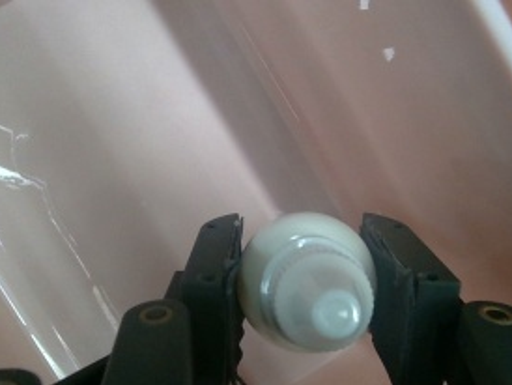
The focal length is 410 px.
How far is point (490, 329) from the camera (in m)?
0.065
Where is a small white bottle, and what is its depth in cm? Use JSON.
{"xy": [311, 290], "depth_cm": 7.8}
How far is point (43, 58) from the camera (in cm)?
17.2
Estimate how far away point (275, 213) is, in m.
0.179
